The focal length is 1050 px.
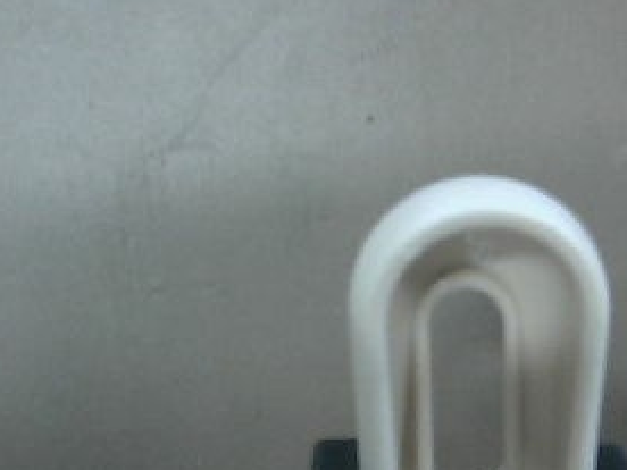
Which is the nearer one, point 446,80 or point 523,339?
point 523,339

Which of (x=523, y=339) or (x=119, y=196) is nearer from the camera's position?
(x=523, y=339)

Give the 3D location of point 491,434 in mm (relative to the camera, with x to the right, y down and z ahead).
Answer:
(38, 42, 219)

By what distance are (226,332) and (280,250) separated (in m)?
0.021

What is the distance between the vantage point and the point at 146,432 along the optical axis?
0.745 feet

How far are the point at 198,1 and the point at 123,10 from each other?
0.053 ft

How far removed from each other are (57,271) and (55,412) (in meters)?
0.030

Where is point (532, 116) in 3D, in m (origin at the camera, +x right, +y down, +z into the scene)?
(0.046, -0.025, 0.218)

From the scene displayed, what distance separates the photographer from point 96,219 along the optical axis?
0.750 ft

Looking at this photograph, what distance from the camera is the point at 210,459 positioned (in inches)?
8.88

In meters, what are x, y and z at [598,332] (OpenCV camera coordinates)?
(0.035, 0.012, 0.127)

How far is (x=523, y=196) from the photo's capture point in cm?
12.8

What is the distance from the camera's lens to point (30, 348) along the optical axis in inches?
9.05

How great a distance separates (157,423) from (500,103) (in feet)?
0.327

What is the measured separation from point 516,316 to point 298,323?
89 millimetres

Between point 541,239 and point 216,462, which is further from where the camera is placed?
point 216,462

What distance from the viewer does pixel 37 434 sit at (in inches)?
9.04

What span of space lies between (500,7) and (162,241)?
8.7cm

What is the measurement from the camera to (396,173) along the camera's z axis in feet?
0.726

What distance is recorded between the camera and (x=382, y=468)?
0.430 feet

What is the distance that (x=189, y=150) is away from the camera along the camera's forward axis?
0.227 m
